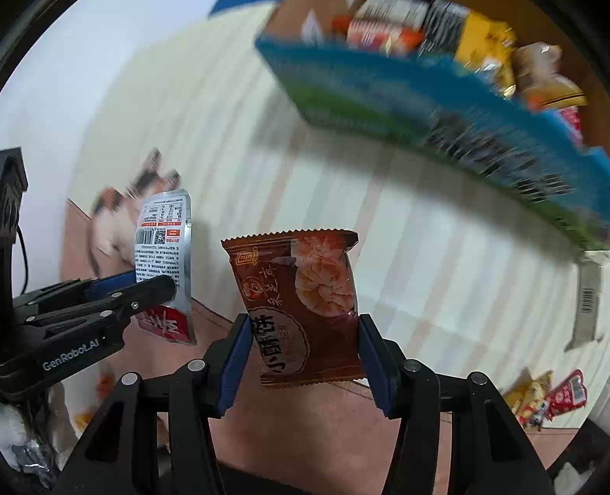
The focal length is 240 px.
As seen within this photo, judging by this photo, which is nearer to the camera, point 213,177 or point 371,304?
point 371,304

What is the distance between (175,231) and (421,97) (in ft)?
0.618

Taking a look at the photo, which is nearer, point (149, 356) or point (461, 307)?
point (461, 307)

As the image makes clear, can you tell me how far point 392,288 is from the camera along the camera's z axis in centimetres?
18.8

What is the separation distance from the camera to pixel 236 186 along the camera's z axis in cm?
23.5

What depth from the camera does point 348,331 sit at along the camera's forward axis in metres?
0.108

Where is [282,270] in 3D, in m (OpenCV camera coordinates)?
(-0.010, 0.010, 0.106)

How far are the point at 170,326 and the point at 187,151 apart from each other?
0.215m

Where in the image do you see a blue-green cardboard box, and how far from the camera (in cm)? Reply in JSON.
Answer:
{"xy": [440, 110], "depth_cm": 10.4}

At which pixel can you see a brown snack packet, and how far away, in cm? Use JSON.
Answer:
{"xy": [302, 304], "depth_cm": 10.7}

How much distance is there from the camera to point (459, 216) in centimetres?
17.3

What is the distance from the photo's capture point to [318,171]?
210mm

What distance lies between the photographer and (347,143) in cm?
20.1

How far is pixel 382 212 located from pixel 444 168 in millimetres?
72

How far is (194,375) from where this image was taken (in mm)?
66

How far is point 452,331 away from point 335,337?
134 mm

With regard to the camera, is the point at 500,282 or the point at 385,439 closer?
the point at 500,282

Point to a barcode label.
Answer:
(586, 297)

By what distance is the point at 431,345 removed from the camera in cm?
17.6

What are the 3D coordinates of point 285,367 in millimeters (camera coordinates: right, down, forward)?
(-10, 63, 112)
